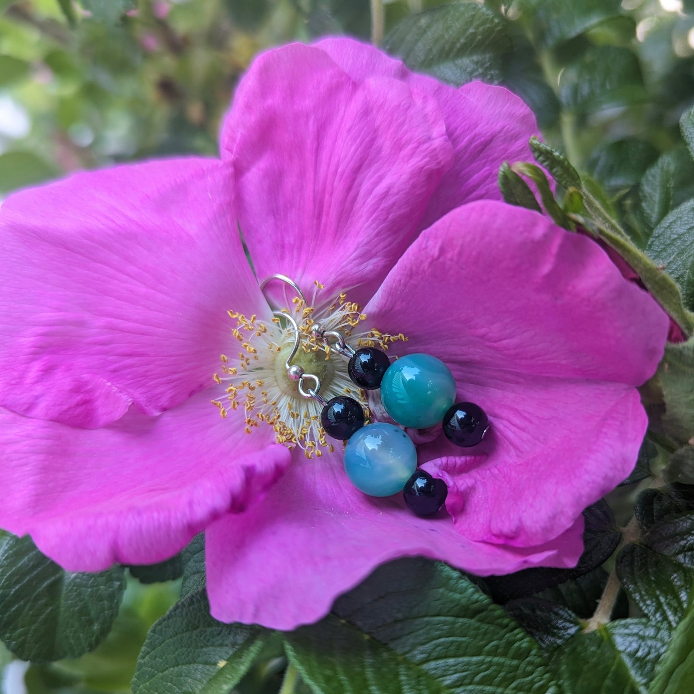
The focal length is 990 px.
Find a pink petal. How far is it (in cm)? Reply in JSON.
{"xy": [336, 548], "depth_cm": 12.1}
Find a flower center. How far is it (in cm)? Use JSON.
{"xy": [273, 380], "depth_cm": 16.1}
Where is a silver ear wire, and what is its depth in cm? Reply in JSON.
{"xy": [294, 367], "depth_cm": 15.1}
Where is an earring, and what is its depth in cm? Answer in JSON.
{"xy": [402, 401], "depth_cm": 13.2}
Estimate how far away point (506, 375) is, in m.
0.134
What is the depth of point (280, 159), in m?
0.141
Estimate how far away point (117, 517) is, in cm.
11.8
